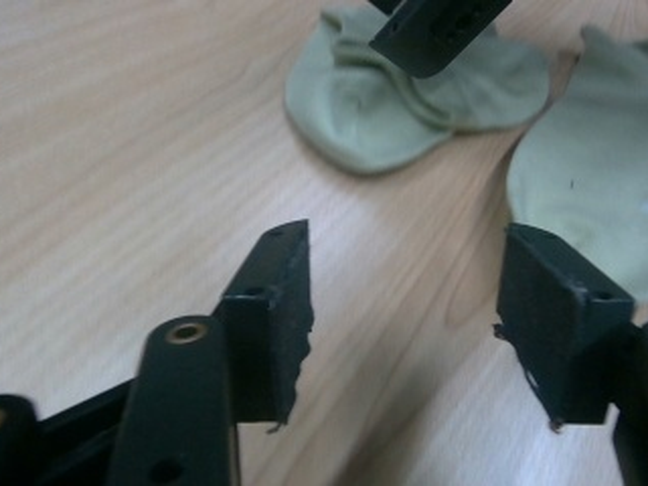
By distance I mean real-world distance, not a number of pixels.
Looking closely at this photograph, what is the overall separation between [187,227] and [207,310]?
0.031 metres

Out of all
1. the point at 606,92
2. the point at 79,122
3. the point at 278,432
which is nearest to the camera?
the point at 278,432

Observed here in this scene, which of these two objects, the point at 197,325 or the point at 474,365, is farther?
the point at 474,365

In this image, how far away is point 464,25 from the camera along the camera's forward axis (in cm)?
13.6

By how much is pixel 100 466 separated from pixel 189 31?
196 millimetres

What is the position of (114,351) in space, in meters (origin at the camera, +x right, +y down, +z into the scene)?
(-0.056, 0.029, 0.124)

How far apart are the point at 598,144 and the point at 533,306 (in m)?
0.133

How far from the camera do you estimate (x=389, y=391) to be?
12.0 cm

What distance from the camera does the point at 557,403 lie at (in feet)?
0.239

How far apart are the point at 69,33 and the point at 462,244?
0.190 m

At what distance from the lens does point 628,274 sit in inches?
5.34

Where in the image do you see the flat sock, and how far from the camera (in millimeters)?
(634, 193), 160 millimeters

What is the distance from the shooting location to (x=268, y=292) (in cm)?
7.2

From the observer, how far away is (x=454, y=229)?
0.151 metres

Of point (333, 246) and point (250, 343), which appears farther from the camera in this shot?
point (333, 246)

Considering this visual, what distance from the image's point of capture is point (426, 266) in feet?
0.469

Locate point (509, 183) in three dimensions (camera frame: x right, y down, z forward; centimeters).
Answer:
(6.3, -2.0, 14.4)

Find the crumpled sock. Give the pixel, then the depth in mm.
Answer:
(383, 104), 180 mm

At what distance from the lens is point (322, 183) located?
16.1 cm
